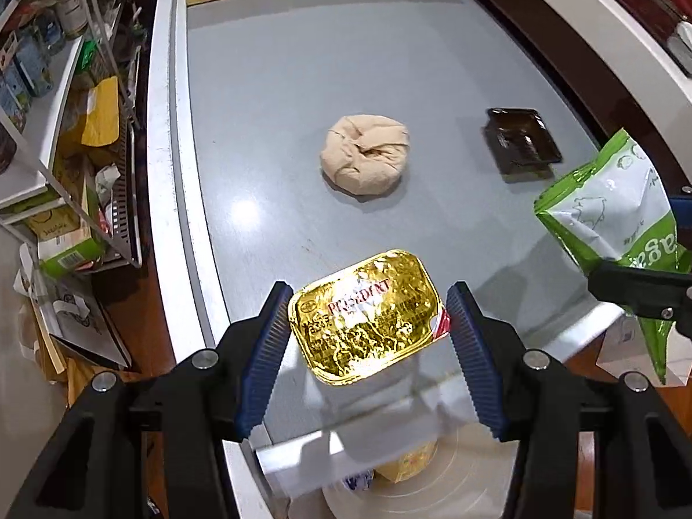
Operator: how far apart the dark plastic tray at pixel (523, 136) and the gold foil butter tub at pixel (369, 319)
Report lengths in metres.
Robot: 0.221 m
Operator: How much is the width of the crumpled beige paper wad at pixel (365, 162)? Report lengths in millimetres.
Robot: 53 mm
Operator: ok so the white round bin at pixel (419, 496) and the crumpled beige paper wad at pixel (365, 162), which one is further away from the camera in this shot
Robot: the white round bin
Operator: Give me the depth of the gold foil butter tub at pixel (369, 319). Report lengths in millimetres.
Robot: 109 mm
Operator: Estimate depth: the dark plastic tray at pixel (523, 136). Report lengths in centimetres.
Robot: 26.6 cm
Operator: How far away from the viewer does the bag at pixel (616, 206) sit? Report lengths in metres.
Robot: 0.128 m
